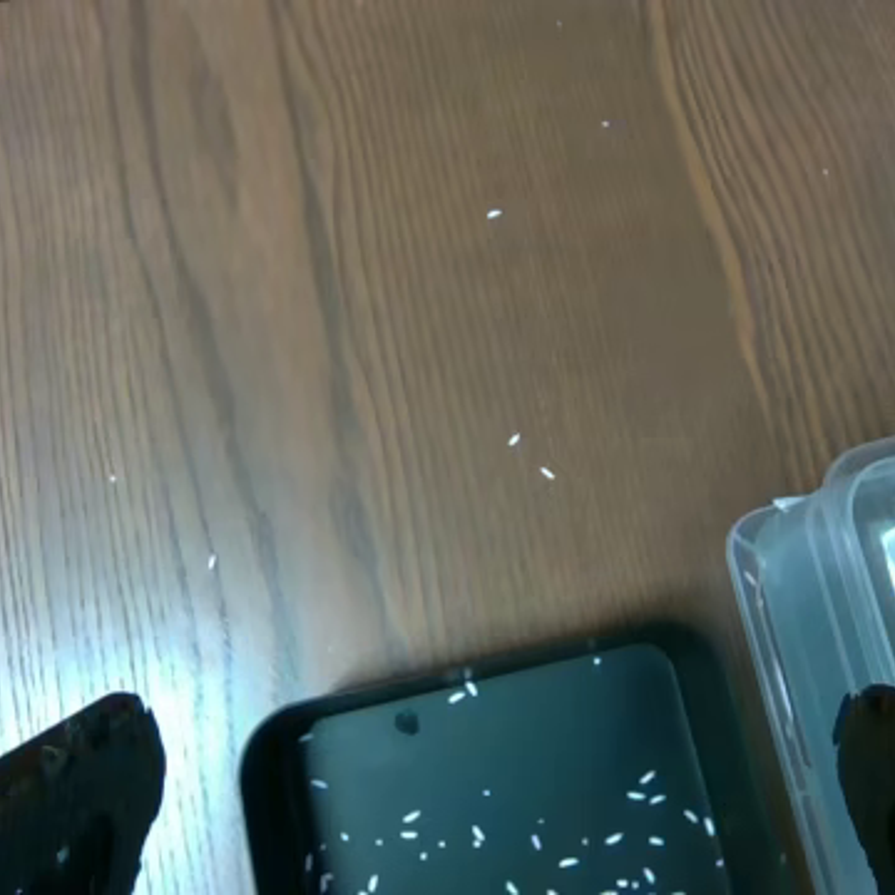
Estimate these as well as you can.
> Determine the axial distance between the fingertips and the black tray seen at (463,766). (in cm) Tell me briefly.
16.8 cm forward.
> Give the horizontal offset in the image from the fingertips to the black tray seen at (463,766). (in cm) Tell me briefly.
I'd say 1.2 cm to the left.
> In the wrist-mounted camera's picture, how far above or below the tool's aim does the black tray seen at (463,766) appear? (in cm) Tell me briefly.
18.9 cm down relative to the gripper axis.
